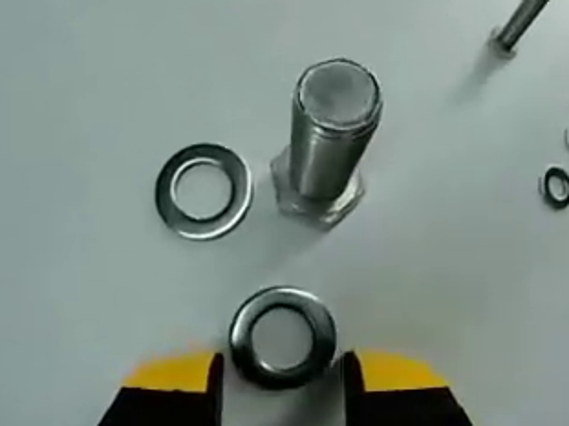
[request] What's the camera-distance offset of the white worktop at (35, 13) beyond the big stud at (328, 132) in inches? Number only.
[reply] 3
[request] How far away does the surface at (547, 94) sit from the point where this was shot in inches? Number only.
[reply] 6
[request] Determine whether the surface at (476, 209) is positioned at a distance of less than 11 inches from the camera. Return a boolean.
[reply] True
